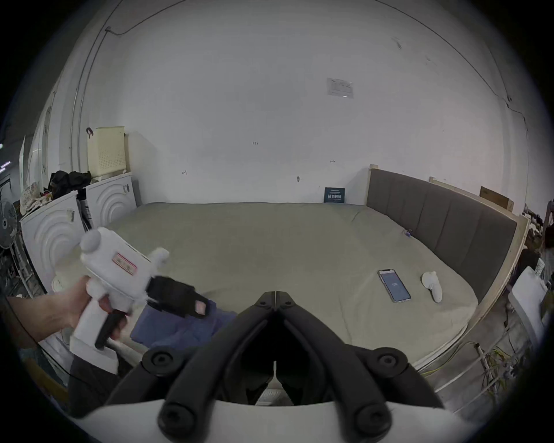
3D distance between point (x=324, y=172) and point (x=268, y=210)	57.3 cm
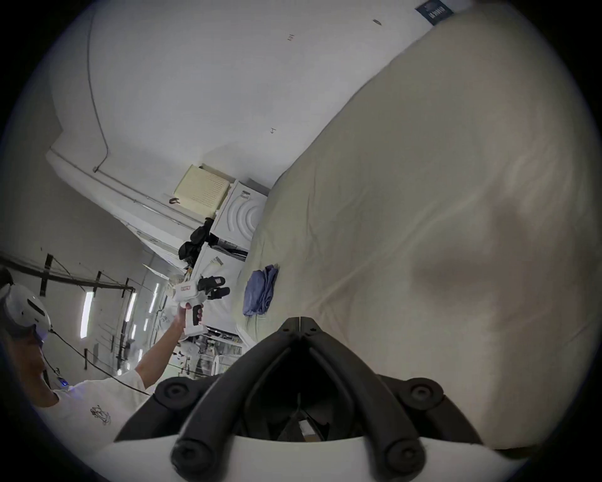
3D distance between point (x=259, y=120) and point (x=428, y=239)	126.2 cm
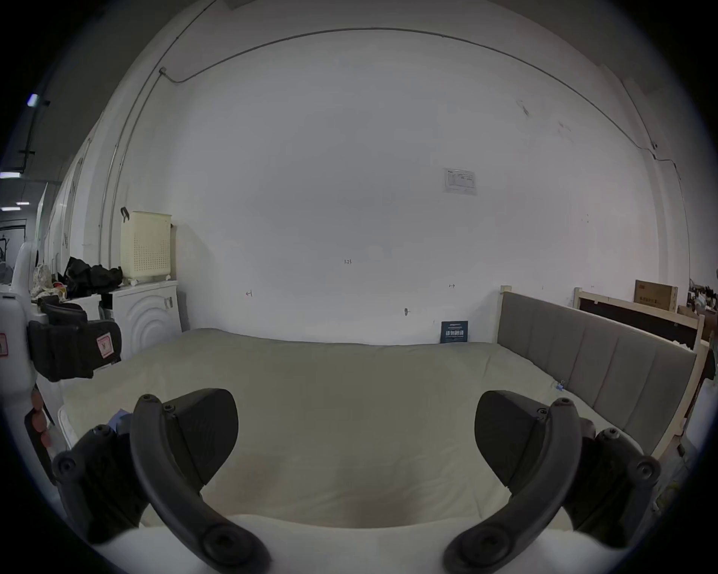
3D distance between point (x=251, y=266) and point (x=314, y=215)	50.4 cm
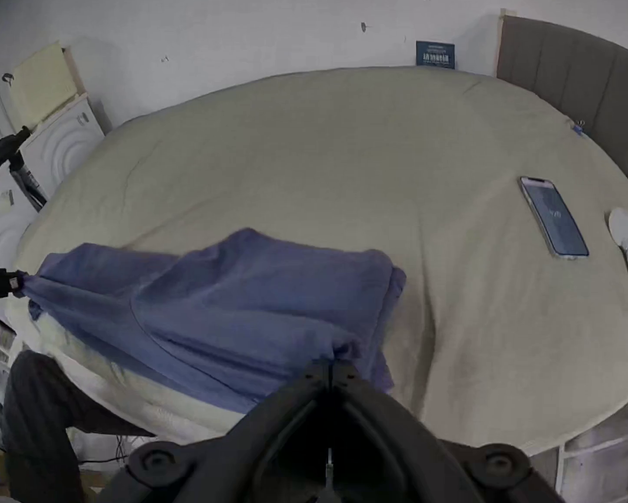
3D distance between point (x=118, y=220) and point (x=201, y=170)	19.0 cm
